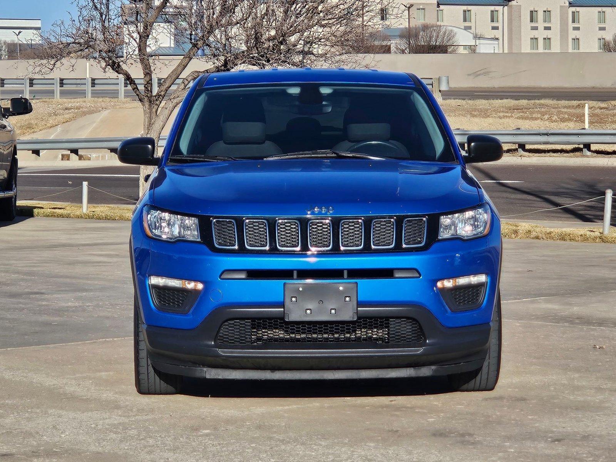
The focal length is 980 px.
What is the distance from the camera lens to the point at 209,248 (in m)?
4.50

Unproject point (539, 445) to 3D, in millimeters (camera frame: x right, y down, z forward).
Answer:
(1007, 930, 4242)

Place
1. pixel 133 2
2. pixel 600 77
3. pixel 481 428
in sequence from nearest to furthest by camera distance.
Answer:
1. pixel 481 428
2. pixel 133 2
3. pixel 600 77

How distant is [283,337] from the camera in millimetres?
4488

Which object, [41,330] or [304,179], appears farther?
[41,330]

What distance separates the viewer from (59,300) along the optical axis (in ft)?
26.0

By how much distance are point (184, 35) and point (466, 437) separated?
1328cm

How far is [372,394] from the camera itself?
5.12 metres

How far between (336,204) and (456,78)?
187ft

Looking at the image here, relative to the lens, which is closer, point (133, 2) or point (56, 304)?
point (56, 304)

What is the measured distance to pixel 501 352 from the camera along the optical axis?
5.16 meters

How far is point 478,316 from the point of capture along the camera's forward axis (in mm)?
4613

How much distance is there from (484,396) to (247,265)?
5.01 ft

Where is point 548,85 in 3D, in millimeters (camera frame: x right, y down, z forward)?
(14562, -8812, 59094)

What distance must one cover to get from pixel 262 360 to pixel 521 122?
31355 mm

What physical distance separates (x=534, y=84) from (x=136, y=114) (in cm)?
3181

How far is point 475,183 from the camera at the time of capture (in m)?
5.05

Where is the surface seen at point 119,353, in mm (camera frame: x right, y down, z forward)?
(-1173, 762, 6094)

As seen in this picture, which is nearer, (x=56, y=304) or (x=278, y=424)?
(x=278, y=424)

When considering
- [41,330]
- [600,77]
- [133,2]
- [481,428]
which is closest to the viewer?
[481,428]

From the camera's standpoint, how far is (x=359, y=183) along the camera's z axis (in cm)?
481

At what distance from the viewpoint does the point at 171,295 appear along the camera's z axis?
4.57 m

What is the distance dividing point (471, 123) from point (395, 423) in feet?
101
